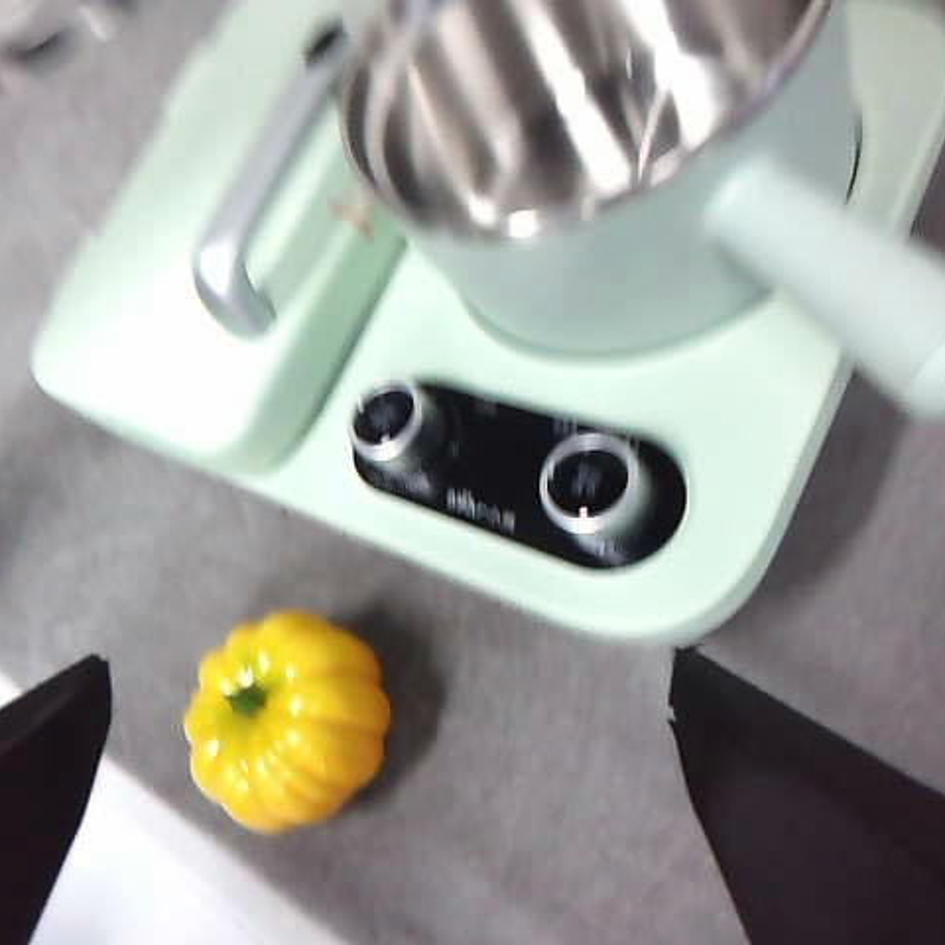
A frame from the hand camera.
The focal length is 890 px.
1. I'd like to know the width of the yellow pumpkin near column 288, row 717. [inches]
~3.1in
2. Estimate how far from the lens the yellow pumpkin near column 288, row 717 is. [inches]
~13.0in
